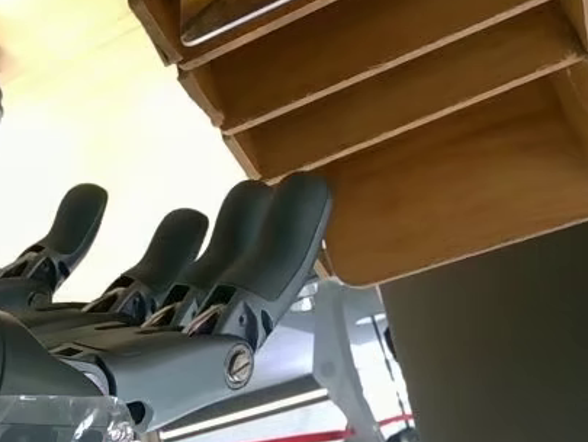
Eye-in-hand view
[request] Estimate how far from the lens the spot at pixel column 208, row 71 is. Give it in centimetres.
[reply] It's roughly 18.1 cm from the lens.
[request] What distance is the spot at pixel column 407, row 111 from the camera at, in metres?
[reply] About 0.187 m.
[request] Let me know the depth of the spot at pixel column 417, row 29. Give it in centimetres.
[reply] Somewhere near 16.9 cm.
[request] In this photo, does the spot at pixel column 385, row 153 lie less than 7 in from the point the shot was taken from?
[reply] No.
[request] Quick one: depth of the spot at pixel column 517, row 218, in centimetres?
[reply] 21.5 cm from the camera.
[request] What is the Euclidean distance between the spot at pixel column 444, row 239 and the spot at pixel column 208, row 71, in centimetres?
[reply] Roughly 9.8 cm.
